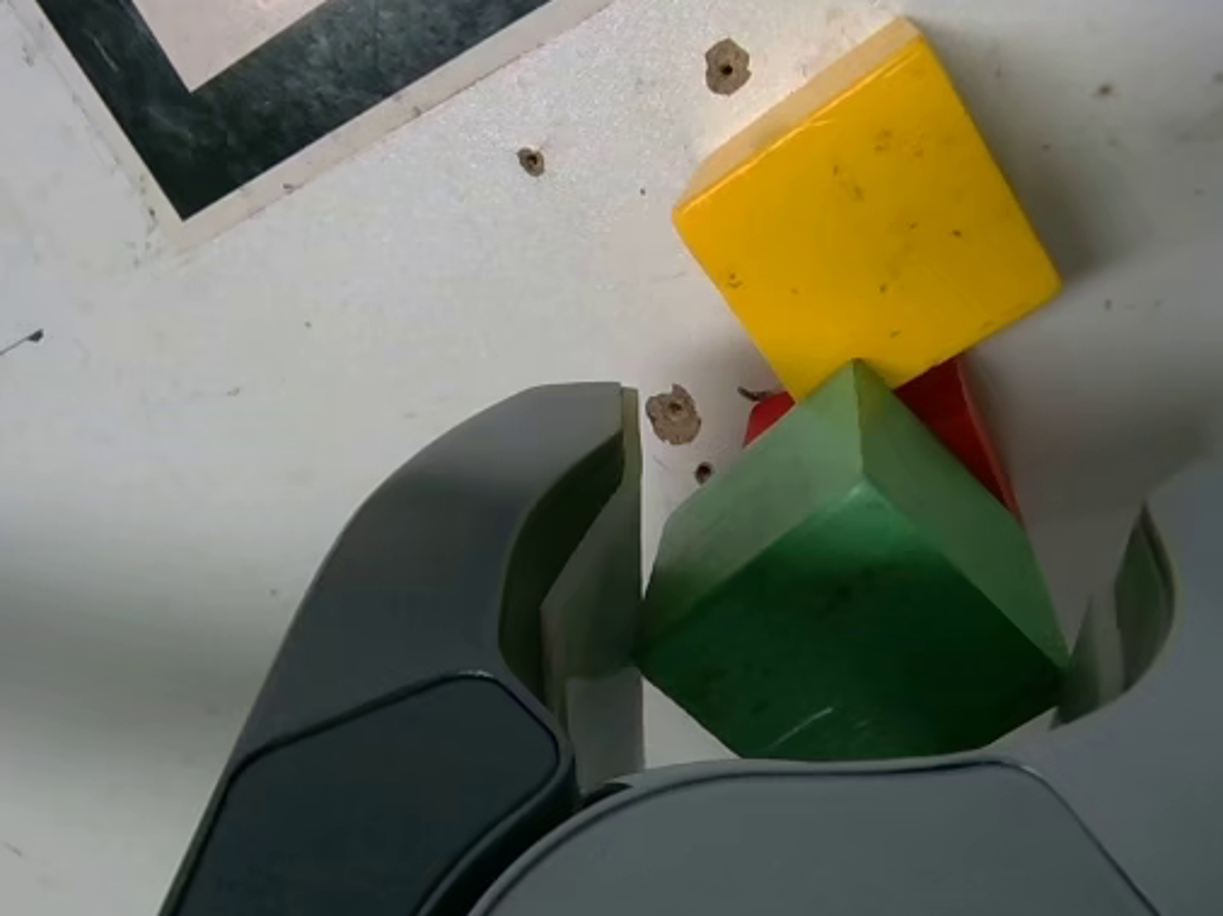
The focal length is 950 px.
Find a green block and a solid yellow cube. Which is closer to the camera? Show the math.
Green block: pixel (847, 607), depth ≈ 10.7 cm
Solid yellow cube: pixel (859, 228), depth ≈ 13.3 cm
Comparison: 10.7 < 13.3
Answer: green block
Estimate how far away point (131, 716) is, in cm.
27.7
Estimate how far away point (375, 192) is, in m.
0.180
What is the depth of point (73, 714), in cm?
28.2
